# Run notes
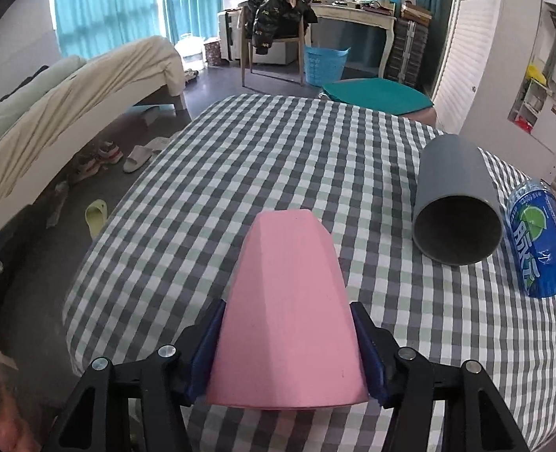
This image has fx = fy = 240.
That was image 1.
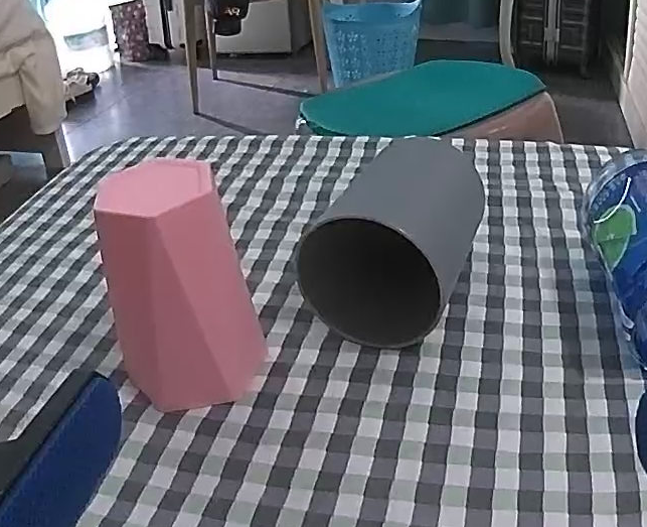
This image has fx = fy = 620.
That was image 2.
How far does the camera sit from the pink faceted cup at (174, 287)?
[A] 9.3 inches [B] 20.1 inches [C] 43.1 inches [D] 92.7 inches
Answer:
A
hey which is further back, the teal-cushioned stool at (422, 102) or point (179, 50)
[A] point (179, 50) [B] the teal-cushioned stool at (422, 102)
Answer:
A
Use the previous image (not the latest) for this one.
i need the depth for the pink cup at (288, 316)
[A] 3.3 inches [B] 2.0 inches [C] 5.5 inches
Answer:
A
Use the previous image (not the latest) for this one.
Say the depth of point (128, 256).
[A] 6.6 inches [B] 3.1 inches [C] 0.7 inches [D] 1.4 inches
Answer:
A
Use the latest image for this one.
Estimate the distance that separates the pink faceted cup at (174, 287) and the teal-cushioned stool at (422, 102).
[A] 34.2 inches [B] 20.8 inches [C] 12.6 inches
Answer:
B
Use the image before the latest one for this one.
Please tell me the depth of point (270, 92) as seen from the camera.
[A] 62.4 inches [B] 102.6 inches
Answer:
A
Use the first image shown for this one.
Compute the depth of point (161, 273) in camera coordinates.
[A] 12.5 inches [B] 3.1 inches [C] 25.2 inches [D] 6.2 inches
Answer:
D
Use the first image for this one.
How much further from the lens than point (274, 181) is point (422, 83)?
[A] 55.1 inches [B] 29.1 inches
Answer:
A
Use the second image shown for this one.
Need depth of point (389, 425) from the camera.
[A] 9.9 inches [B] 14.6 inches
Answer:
A
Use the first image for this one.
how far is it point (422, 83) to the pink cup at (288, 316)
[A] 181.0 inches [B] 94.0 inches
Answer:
B
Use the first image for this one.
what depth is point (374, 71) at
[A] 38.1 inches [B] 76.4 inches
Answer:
B
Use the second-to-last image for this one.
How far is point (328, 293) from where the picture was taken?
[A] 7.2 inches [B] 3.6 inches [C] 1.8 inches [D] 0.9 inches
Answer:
B
